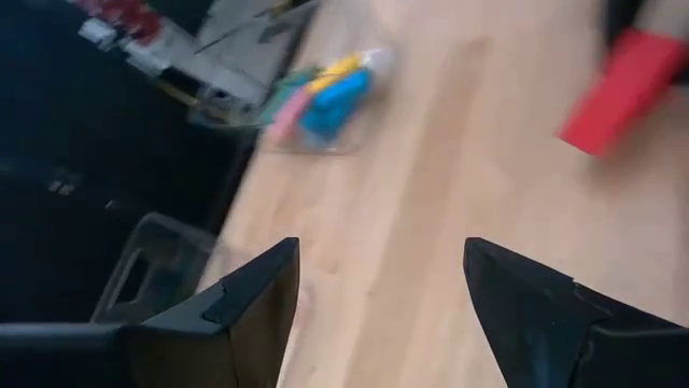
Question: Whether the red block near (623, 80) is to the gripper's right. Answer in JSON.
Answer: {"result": true}

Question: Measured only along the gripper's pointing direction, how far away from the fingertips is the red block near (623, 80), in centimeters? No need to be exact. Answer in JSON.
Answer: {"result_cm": 11}

